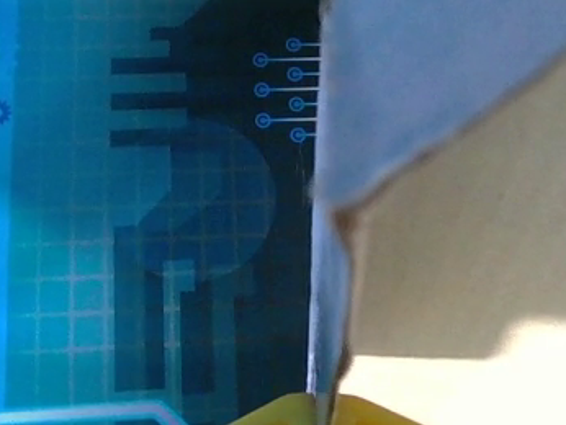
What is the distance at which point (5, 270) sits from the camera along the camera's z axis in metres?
0.70

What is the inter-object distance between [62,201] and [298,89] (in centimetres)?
29.2

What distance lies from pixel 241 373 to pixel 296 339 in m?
0.07

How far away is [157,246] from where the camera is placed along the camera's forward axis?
0.71 meters

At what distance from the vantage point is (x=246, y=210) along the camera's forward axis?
0.72m

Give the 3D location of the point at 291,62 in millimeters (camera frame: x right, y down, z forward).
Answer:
(11, -177, 752)

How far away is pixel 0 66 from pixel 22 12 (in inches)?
2.71

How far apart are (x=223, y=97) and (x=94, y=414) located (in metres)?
0.37

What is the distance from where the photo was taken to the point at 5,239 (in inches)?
27.62

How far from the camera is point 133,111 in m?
0.73

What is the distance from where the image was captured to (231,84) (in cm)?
74.3

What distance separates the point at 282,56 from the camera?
2.467 ft

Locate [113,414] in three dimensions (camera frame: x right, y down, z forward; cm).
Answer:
(-17.5, 20.9, 67.7)

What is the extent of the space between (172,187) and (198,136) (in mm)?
65

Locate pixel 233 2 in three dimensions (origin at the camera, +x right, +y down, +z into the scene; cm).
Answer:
(-5.9, -25.1, 76.0)

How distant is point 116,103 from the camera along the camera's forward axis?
2.399 ft

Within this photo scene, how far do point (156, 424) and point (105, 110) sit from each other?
347 mm

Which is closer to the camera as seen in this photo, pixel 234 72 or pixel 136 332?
pixel 136 332

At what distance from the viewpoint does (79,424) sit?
0.67 meters
